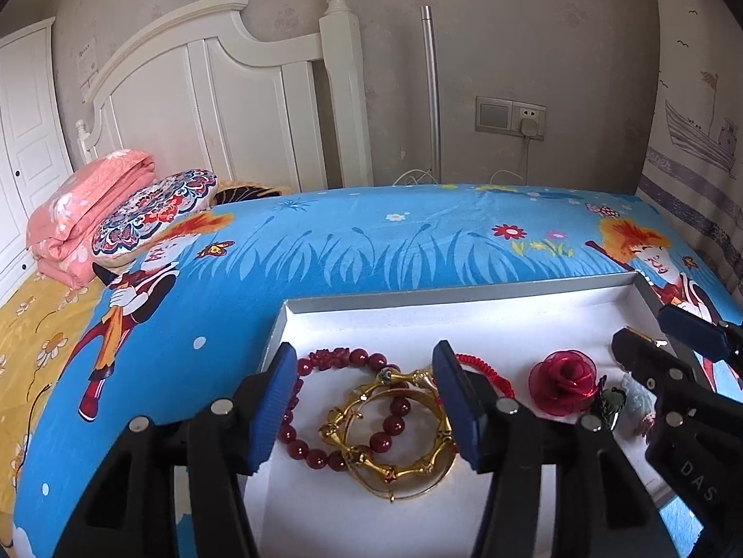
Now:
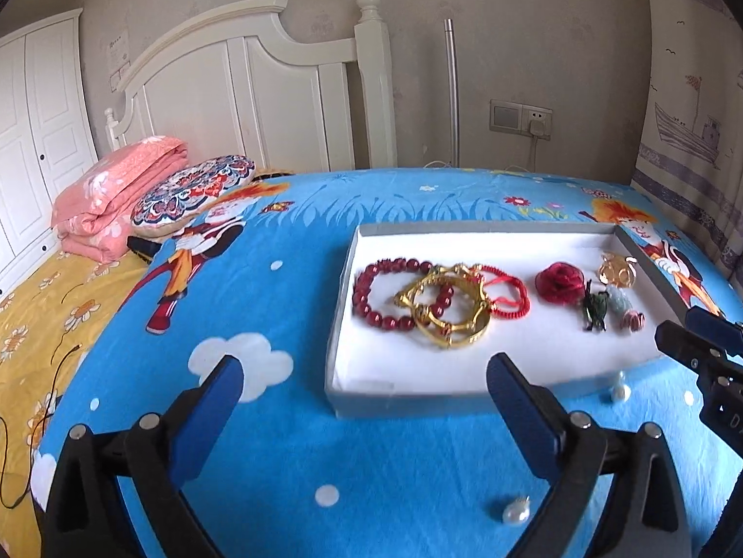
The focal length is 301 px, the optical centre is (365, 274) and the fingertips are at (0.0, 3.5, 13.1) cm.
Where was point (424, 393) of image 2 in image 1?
out of view
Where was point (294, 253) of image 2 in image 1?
[220, 324]
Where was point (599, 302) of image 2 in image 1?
[611, 407]
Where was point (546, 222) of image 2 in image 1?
[546, 276]
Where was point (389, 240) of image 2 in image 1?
[330, 316]
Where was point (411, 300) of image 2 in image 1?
[342, 435]
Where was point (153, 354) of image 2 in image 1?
[85, 446]
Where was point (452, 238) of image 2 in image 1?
[417, 311]
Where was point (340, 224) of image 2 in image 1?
[279, 278]
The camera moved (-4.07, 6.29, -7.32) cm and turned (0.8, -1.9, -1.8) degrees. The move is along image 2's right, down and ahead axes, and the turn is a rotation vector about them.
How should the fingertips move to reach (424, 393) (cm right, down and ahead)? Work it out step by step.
Same point in image 1: out of view, so can't triangulate
Depth ≈ 13.6 cm
Right of the camera ≈ 2.9 cm
Down from the camera ≈ 5.7 cm
Offset = (right, down, depth) − fingertips = (2.9, 5.7, 13.6) − (0.0, 3.5, 13.1) = (2.9, 2.2, 0.5) cm
Would closing now pinch that exact spot? no
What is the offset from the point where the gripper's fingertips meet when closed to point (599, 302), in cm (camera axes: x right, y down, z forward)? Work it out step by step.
Same point in image 1: (611, 407)
Lens distortion: too large to triangulate
Depth ≈ 18.5 cm
Right of the camera ≈ 18.6 cm
Down from the camera ≈ 2.2 cm
Offset = (right, down, depth) − fingertips = (18.6, 2.2, 18.5) − (0.0, 3.5, 13.1) = (18.6, -1.3, 5.4) cm
Would closing now pinch that exact spot? no
